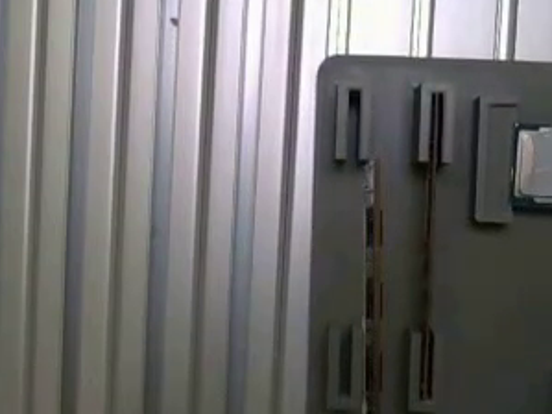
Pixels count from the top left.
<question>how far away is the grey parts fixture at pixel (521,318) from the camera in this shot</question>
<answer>About 13.0 inches</answer>
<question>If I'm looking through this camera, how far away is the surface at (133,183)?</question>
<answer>About 13.7 inches</answer>
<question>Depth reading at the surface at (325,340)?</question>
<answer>About 13.2 inches</answer>
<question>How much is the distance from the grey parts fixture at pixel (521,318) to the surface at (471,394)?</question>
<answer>About 1.7 inches</answer>
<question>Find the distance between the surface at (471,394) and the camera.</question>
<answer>About 13.0 inches</answer>
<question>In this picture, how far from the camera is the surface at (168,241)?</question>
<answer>About 13.7 inches</answer>
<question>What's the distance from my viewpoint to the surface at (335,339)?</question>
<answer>About 12.8 inches</answer>
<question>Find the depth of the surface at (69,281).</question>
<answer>About 13.8 inches</answer>
